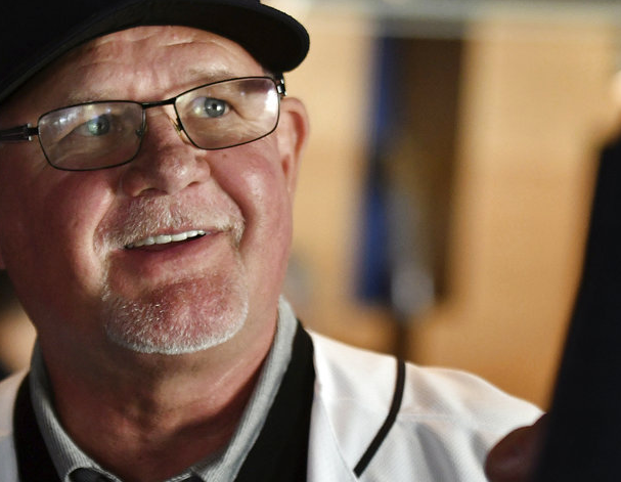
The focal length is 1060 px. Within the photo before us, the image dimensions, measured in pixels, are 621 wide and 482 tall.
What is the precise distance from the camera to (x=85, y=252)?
1.34 m

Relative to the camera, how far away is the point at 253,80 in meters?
1.41

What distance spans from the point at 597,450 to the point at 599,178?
4.3 inches

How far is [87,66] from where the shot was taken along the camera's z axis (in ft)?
4.49

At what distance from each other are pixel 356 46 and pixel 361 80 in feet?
0.64

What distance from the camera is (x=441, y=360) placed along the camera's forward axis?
6.32 meters

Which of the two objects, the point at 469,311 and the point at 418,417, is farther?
the point at 469,311

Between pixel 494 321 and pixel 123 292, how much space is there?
5246 millimetres

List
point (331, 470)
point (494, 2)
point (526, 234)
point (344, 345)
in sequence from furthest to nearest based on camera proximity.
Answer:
point (526, 234), point (494, 2), point (344, 345), point (331, 470)

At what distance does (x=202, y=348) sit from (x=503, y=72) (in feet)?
17.1

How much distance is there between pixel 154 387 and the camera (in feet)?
4.40

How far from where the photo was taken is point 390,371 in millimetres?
1481

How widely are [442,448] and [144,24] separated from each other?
669 millimetres

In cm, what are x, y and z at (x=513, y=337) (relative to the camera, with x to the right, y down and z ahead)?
(122, 58, 642)

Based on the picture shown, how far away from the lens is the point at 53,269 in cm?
137

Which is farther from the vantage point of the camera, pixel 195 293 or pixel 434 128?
pixel 434 128

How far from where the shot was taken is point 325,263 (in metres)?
6.17

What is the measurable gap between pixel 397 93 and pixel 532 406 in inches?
191

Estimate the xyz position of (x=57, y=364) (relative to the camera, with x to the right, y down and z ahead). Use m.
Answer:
(-0.35, 0.17, 1.43)

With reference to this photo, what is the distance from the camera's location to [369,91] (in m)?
6.17

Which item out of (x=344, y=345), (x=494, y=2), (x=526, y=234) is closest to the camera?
(x=344, y=345)

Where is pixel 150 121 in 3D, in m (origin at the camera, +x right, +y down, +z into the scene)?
(-0.21, -0.16, 1.37)

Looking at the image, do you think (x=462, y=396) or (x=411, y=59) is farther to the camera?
(x=411, y=59)
